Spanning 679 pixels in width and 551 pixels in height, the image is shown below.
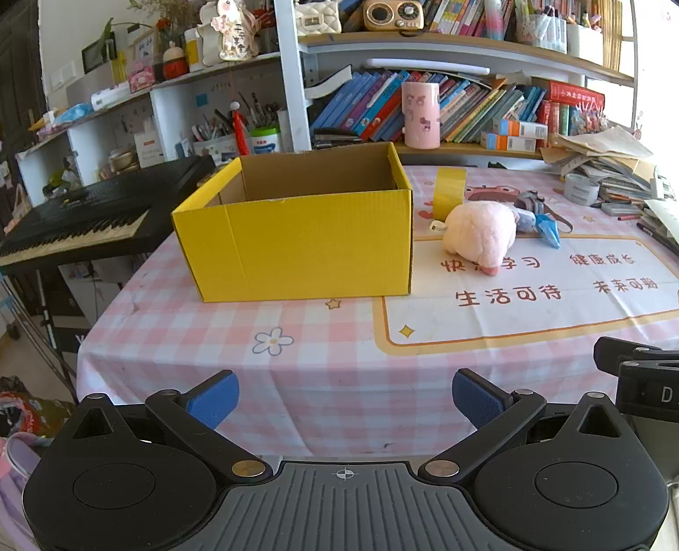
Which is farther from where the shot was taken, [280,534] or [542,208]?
[542,208]

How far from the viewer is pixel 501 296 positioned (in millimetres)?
324

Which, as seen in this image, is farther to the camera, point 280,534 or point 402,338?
point 402,338

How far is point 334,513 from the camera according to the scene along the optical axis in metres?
0.044

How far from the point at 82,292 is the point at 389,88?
137.8cm

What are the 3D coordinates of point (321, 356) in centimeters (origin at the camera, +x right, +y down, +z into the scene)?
(-1.6, 7.1, 28.0)

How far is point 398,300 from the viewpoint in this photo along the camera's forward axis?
33.4 centimetres

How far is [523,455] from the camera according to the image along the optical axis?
53mm

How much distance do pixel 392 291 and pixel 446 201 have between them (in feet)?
0.575

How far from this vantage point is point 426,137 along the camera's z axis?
694mm

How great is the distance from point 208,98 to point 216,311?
88.8 centimetres

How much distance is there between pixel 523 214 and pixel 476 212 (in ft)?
0.430

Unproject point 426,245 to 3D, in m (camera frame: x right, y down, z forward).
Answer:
(0.113, -0.039, 0.419)

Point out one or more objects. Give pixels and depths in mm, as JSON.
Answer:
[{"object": "open yellow cardboard box", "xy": [297, 244], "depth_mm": 307}, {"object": "pink plush toy", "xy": [478, 231], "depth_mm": 333}, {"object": "keyboard", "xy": [76, 222], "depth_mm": 654}, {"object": "yellow tape roll", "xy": [449, 193], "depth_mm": 422}]

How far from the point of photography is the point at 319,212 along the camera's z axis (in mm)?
287

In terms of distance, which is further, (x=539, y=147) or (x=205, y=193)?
(x=539, y=147)

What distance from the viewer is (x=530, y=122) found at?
69.1cm

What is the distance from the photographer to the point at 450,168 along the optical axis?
1.456 ft
